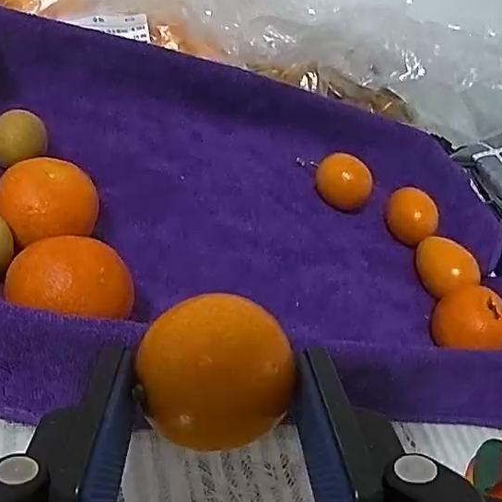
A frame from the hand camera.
For a two-finger grasp, how wide is the orange located at x=215, y=362?
Answer:
3.1 centimetres.
What depth does the camera see the orange located at x=215, y=362 at?
Answer:
10.7 centimetres.
